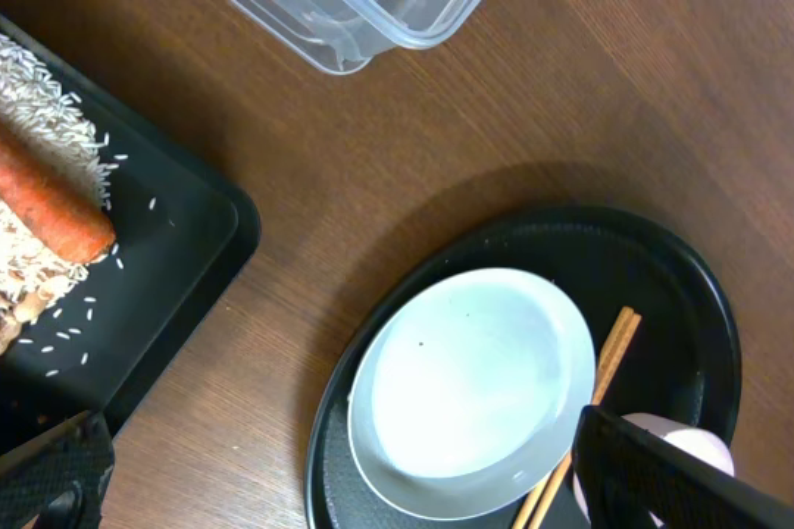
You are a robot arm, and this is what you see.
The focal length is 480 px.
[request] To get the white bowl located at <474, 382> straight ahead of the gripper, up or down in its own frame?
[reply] Go down.
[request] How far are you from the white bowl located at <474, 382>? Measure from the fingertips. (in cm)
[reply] Roughly 27.0 centimetres.
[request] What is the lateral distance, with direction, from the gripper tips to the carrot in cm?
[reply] Should be 13.3 centimetres left.
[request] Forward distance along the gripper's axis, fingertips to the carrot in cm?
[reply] It's 14.2 centimetres.
